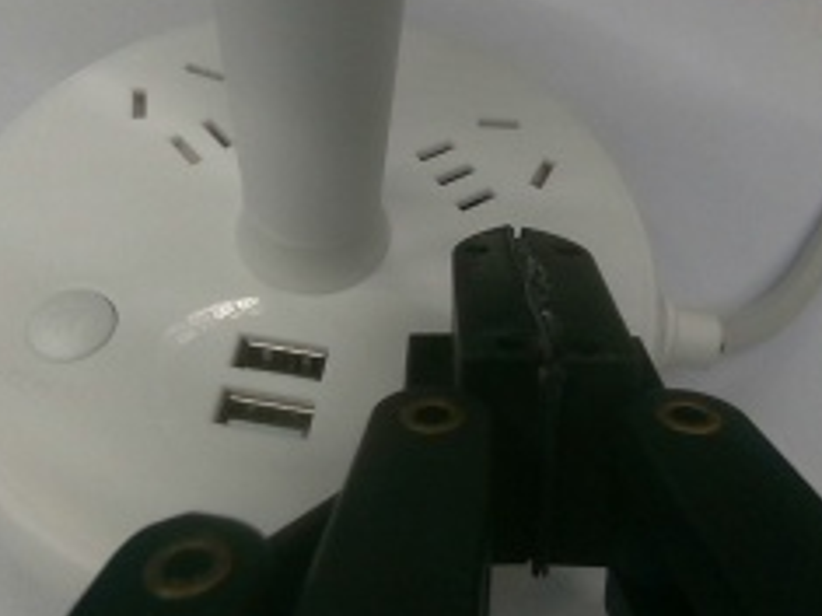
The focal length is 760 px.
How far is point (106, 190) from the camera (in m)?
0.123
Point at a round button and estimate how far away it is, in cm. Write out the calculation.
Pixel: (71, 327)
Edges: (41, 356), (102, 294)
Size in pixels = √((102 - 41)² + (356 - 294)²) = 87 px
Physical size ≈ 1.2 cm
Distance from the camera = focal length · physical size / size in pixels = 760 · 1.2 / 87 = 10.5 cm
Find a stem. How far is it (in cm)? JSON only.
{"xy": [302, 50], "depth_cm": 8.4}
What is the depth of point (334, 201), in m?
0.104
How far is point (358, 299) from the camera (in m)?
0.117
